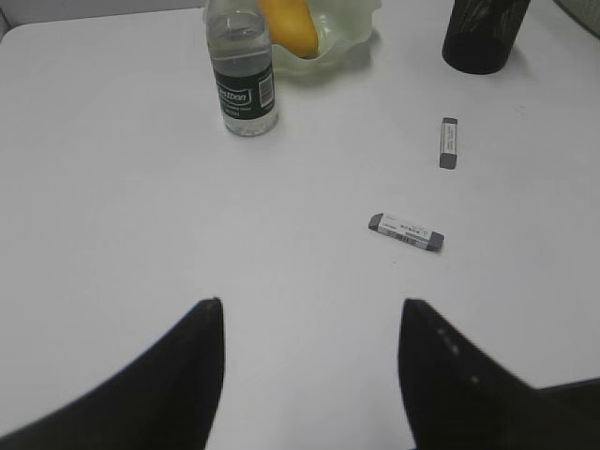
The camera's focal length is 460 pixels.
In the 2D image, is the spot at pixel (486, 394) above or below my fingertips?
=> Below
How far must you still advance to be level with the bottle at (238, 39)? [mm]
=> Approx. 339 mm
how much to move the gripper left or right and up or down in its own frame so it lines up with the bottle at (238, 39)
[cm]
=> Left by 6.0 cm, up by 6.8 cm
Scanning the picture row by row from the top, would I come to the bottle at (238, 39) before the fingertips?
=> Yes
